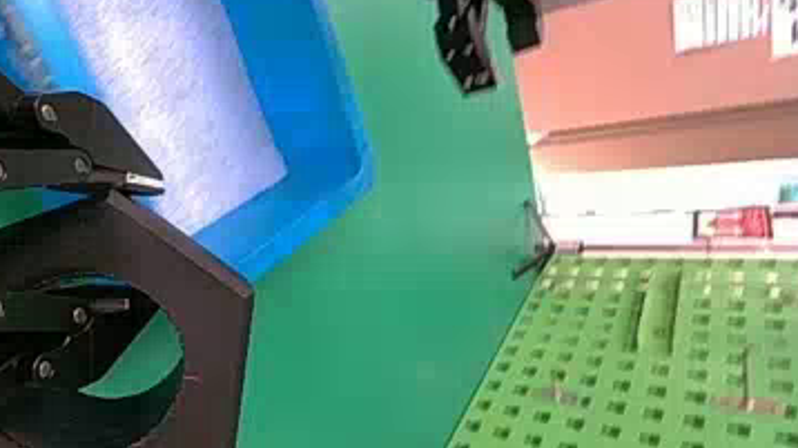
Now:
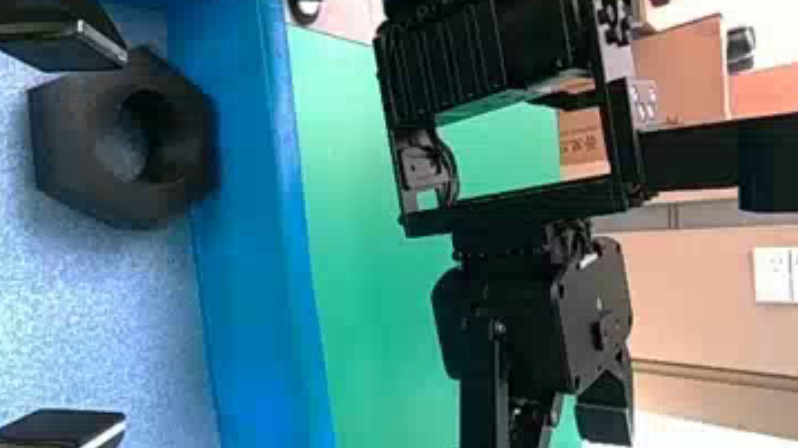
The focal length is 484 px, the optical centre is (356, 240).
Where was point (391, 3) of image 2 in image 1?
out of view
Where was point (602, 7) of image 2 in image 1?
out of view
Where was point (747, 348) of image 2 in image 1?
[668, 97]
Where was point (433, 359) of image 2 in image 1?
[405, 96]
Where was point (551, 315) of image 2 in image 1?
out of view
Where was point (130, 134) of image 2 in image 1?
out of view
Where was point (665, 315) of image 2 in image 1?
[598, 83]
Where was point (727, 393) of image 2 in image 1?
[652, 140]
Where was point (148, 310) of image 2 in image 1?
[201, 39]
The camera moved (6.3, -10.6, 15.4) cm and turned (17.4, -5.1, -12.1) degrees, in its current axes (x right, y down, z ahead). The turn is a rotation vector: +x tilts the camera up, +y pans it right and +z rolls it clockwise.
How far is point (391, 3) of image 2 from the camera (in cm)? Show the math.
In image 1: out of view, so can't triangulate
Depth by eye ≈ 19.7 cm
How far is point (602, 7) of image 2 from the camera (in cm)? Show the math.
In image 1: out of view, so can't triangulate
Depth by eye ≈ 15.7 cm
